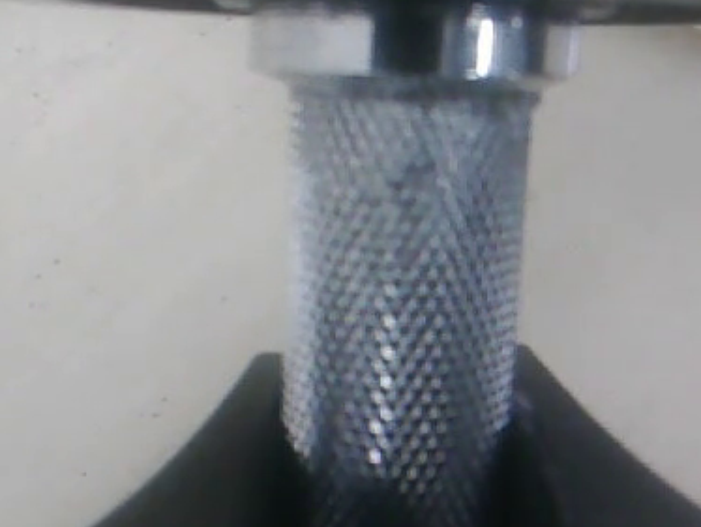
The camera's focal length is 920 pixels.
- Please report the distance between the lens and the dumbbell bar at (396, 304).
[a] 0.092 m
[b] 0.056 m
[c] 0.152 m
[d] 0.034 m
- a
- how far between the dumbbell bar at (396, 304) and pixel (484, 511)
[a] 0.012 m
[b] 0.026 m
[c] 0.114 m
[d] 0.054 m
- b
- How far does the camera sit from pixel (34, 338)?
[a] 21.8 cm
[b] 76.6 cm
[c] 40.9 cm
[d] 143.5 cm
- a
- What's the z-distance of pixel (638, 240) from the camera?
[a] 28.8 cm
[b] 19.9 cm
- b
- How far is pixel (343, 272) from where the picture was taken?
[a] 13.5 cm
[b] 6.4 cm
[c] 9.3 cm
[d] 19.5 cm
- c
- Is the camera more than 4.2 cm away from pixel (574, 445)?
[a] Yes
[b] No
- a
